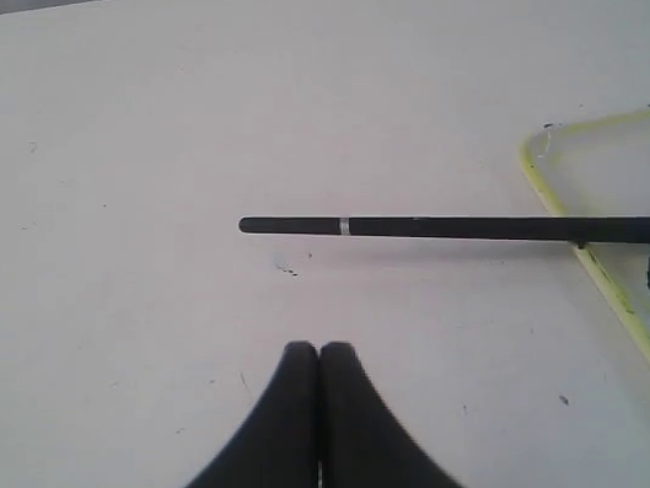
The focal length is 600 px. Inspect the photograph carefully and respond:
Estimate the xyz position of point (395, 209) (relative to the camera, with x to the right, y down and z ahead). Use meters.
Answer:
(0.041, -0.020, 0.357)

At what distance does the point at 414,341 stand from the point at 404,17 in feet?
1.216

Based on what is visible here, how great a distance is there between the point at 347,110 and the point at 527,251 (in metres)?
0.185

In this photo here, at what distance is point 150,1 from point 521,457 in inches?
24.97

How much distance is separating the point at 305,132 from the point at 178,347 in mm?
192

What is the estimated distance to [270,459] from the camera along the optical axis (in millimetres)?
78

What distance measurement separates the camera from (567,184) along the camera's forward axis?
35.1cm

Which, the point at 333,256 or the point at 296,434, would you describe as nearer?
the point at 296,434

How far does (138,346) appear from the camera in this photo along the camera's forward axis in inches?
12.08

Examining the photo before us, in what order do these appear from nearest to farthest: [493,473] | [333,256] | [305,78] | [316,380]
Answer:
[316,380]
[493,473]
[333,256]
[305,78]

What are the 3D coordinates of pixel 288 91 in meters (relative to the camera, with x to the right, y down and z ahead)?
(-0.029, -0.122, 0.478)

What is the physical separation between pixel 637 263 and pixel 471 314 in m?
0.086

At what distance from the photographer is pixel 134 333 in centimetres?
31.3

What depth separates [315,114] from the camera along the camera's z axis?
44.7 cm

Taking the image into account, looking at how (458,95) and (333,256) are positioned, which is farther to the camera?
(458,95)

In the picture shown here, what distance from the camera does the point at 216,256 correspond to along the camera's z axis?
0.347 metres

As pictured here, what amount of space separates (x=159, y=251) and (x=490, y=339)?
0.634 feet

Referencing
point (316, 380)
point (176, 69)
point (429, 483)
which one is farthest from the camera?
point (176, 69)

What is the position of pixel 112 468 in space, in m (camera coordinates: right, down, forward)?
(-0.090, 0.095, 0.261)

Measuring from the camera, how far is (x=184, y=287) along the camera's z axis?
0.332m

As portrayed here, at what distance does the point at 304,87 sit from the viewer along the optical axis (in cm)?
48.1

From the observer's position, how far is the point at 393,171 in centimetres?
38.3

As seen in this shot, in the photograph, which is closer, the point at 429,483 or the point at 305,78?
the point at 429,483
